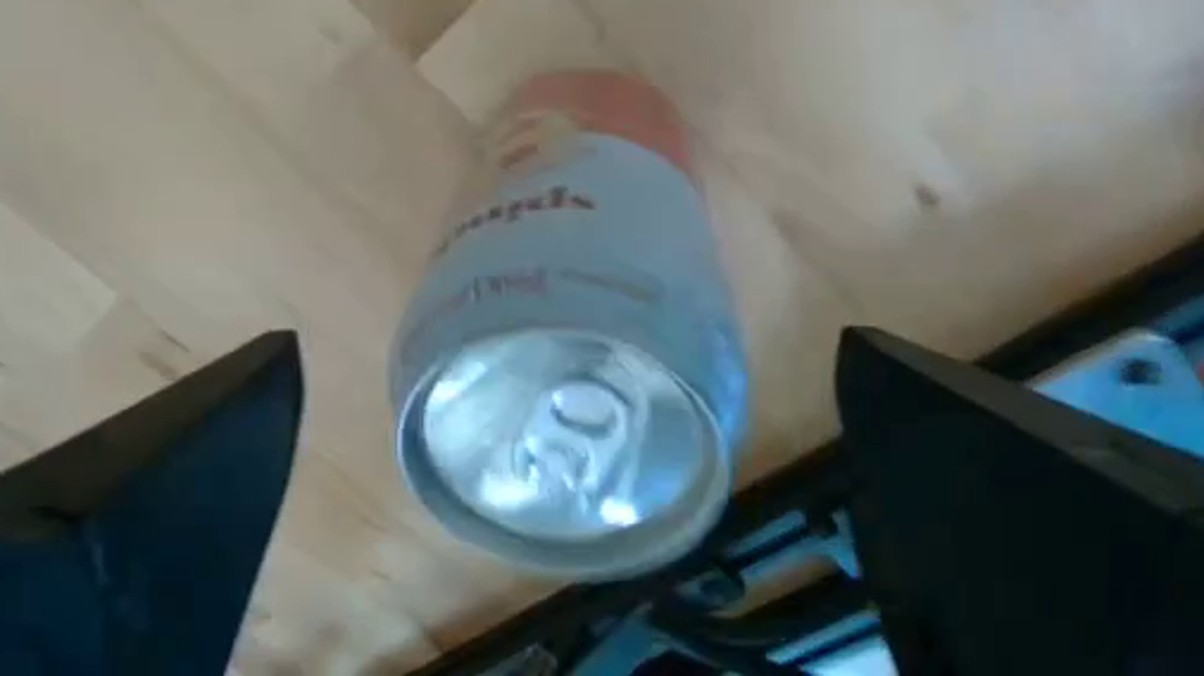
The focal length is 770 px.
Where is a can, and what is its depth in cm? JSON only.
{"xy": [565, 362], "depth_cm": 12.1}
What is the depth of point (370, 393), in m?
0.283
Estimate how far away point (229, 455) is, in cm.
8.1
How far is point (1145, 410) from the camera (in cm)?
21.7
